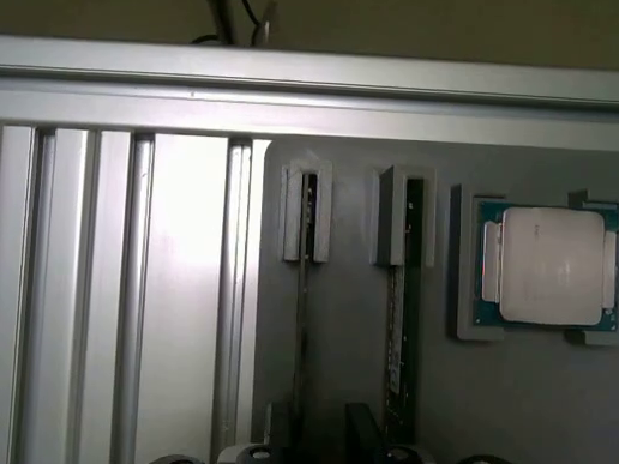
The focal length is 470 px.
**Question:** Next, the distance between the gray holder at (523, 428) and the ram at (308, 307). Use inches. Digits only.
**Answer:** 3.7

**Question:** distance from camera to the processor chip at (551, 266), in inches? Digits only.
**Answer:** 6.8

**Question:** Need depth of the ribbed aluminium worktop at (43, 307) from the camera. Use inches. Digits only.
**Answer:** 7.4

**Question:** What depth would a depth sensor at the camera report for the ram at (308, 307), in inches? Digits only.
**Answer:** 7.1

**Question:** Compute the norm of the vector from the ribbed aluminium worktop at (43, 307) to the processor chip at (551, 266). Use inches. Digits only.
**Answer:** 7.8

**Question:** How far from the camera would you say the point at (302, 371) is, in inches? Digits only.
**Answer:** 6.9

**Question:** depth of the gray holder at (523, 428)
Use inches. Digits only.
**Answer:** 7.2

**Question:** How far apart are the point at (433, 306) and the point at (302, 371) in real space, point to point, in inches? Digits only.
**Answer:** 2.2

